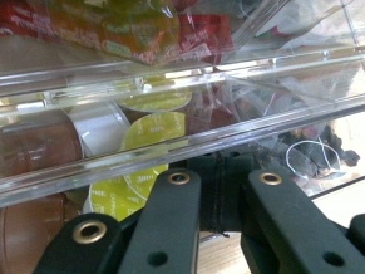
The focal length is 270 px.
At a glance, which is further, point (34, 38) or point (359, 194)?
point (359, 194)

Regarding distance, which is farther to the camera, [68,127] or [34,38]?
[68,127]

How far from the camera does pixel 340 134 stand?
0.209 meters

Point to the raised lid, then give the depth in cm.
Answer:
[188, 125], 16.3 cm

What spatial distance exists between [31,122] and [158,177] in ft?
0.370

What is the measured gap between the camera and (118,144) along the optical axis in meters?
0.169

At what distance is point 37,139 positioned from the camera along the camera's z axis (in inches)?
6.00

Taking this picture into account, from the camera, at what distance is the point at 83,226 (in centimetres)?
6.2

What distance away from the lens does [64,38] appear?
0.132 m

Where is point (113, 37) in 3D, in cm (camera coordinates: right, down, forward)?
(-3.3, -4.7, 13.1)

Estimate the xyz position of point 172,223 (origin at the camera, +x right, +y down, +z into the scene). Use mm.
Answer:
(-2, 19, 61)

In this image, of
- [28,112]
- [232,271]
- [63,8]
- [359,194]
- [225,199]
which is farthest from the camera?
[359,194]

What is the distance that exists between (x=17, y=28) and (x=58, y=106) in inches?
1.92

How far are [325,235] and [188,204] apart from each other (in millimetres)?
31

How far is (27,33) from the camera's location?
0.432ft

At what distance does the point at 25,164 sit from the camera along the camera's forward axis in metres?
0.148

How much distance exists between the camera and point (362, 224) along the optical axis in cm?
5.9

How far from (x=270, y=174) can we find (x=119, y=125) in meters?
0.107
